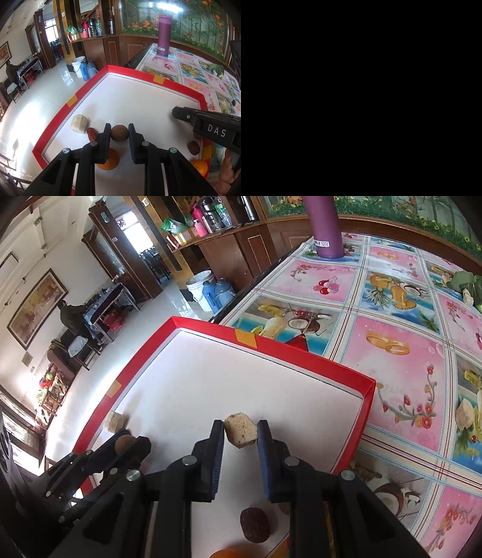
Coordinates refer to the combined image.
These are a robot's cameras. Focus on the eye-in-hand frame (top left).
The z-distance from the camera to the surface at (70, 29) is 109 cm.
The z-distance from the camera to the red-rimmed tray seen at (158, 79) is 19 cm.
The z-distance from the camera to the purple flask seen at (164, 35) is 31 cm.
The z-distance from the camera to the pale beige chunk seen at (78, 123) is 12 cm.
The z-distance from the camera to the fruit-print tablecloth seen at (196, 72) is 28 cm.
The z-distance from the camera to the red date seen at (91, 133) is 12 cm.
